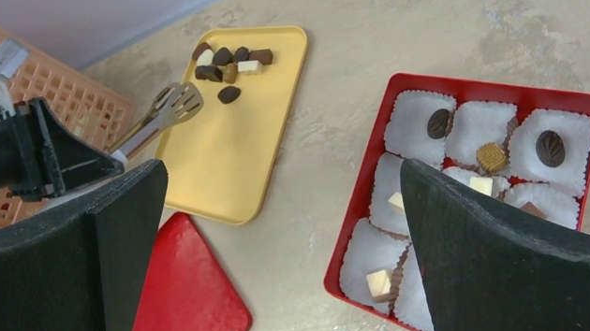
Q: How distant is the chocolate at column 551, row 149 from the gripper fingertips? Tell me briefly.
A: It's 35.8 centimetres.
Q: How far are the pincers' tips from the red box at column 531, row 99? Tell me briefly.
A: approx 36.3 centimetres
